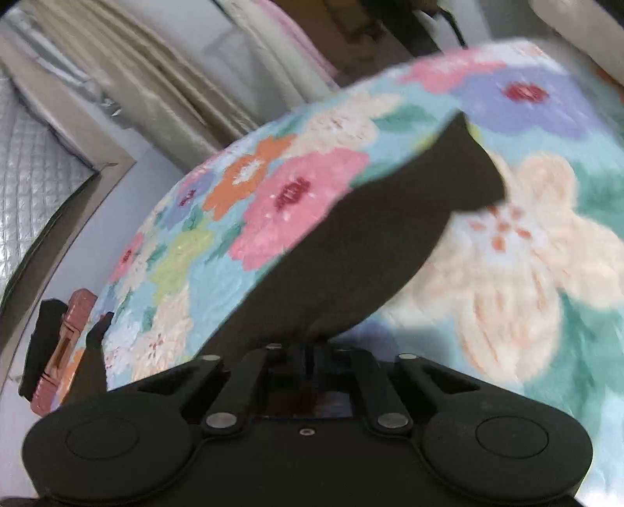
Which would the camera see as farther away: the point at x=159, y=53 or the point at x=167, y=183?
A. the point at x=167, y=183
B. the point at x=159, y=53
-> A
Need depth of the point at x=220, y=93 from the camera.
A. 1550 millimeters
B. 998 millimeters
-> B
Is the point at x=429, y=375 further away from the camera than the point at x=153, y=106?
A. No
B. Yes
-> A
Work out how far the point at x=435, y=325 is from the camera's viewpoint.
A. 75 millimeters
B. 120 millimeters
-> B
